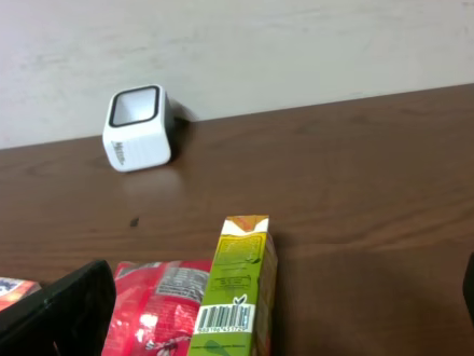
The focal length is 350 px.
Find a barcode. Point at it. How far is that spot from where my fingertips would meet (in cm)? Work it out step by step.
Where the fingertips would meet: pixel (281, 289), depth ≈ 9.5 cm
Barcode: pixel (224, 318), depth ≈ 21.5 cm
Ahead = object depth - fingertip depth = 21.5 - 9.5 = 12.0 cm
Right of the fingertips ≈ -3.5 cm
Down from the fingertips ≈ 6.3 cm
Distance = sqrt(ahead^2 + right^2 + down^2) = sqrt(12.0^2 + (-3.5)^2 + 6.3^2) = 14.0 cm
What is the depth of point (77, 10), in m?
0.536
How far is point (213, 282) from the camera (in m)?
0.241
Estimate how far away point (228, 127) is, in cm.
58.6
